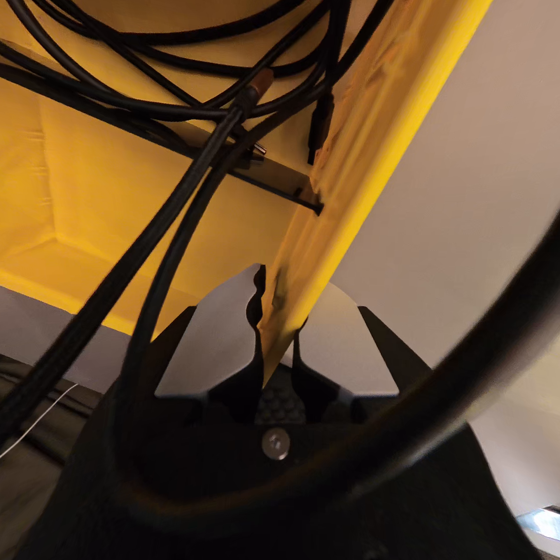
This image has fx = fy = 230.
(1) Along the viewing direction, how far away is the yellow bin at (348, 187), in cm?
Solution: 7.8 centimeters.
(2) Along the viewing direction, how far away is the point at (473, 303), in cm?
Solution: 18.0 centimeters.
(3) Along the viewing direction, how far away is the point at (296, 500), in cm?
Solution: 4.2 centimeters.
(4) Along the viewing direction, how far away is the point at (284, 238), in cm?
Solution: 17.4 centimeters.
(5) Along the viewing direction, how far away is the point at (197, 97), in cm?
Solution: 14.2 centimeters.
